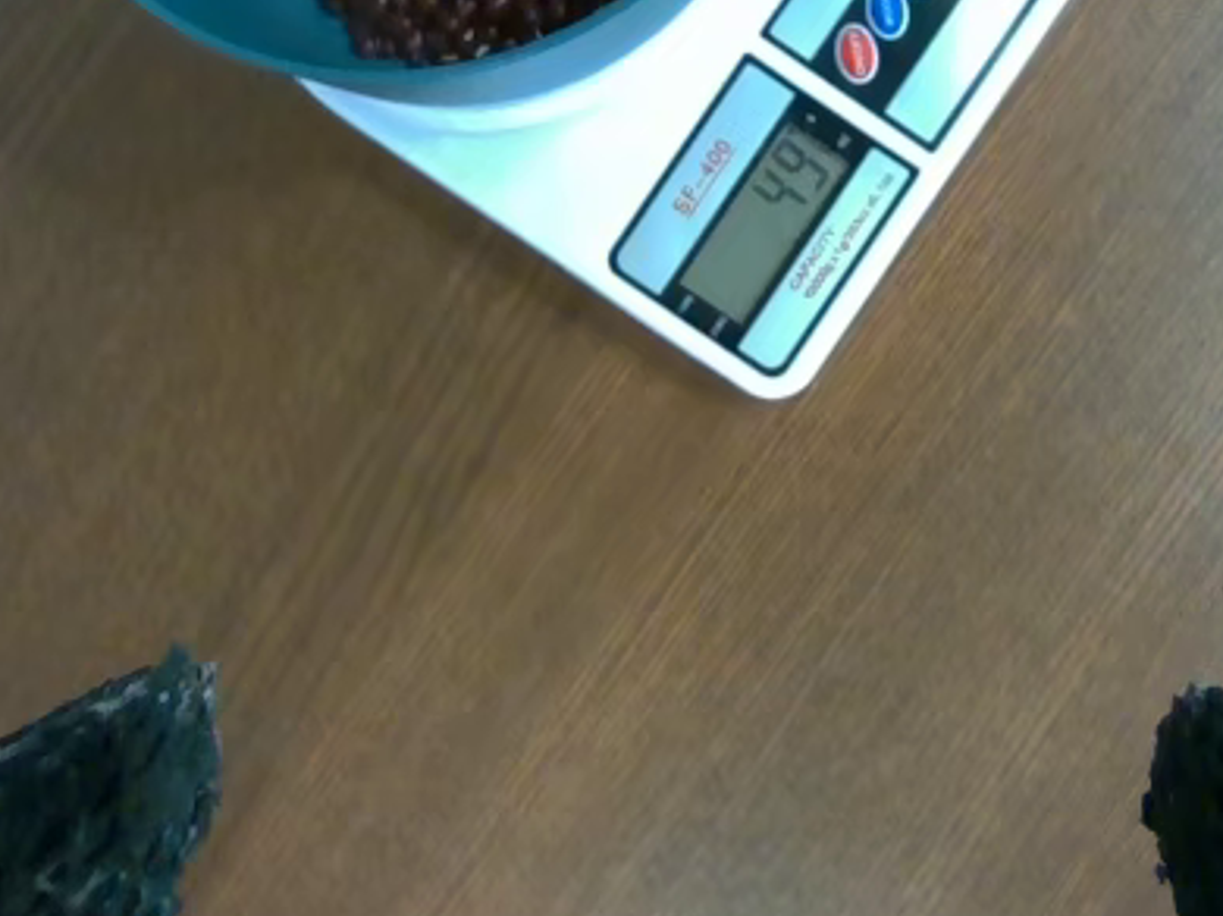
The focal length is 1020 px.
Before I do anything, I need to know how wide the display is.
20 mm
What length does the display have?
51 mm
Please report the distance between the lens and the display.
270 mm
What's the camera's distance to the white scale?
270 mm
